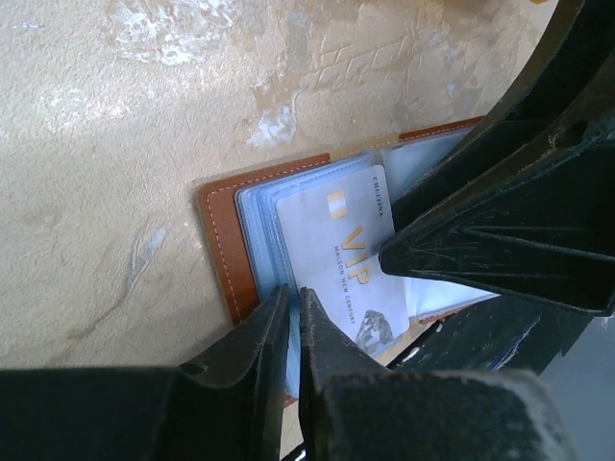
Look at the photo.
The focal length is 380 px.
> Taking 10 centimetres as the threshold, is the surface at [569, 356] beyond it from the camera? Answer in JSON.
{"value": true}
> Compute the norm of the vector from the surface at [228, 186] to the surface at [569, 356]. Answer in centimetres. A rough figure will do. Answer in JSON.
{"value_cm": 34}
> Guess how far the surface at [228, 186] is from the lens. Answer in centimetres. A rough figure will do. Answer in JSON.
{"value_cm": 14}
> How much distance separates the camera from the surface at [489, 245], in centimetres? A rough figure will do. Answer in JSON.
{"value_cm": 14}
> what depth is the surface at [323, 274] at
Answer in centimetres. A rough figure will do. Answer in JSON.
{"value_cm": 16}
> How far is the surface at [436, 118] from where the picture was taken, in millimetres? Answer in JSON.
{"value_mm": 200}
